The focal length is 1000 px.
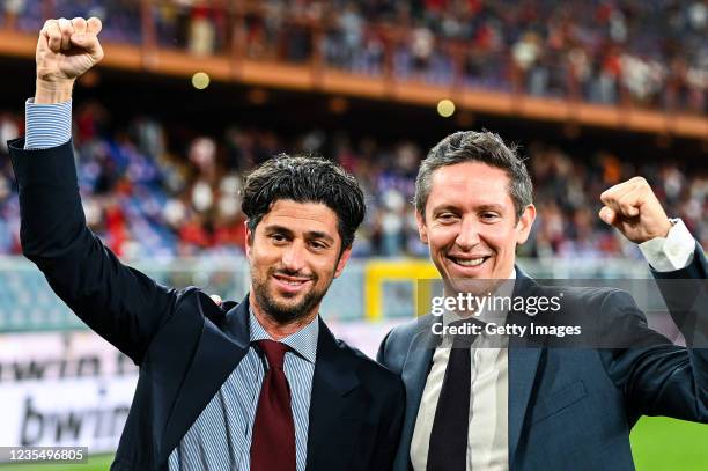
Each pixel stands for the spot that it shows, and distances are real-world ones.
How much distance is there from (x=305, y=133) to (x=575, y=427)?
19.0 m

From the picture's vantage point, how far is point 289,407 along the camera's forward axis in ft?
9.63

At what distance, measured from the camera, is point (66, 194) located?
2676mm

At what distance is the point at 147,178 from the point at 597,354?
12.9 metres

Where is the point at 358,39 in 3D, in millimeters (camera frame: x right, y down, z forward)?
(75, -3643, 18609)

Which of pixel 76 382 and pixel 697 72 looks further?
pixel 697 72

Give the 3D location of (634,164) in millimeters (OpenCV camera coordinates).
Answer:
(7956, -2001, 28328)

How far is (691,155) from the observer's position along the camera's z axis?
29312mm

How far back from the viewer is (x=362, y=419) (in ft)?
10.2

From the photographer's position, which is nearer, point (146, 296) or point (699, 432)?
point (146, 296)

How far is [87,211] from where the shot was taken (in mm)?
12195

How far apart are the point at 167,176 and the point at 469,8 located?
32.2 ft

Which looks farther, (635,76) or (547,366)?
(635,76)

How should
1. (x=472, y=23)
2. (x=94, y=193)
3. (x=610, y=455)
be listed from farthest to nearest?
(x=472, y=23), (x=94, y=193), (x=610, y=455)

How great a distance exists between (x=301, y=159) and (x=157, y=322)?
716 mm

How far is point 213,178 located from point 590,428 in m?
14.0

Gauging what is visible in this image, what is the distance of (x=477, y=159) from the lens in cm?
309

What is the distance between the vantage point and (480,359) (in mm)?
3025

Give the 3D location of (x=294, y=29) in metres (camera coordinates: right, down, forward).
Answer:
(-1.05, -3.64, 17.67)

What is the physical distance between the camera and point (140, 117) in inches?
710

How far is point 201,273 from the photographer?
944 centimetres

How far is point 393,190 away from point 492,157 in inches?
597

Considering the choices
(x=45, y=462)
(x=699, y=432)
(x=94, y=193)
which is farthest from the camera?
(x=94, y=193)
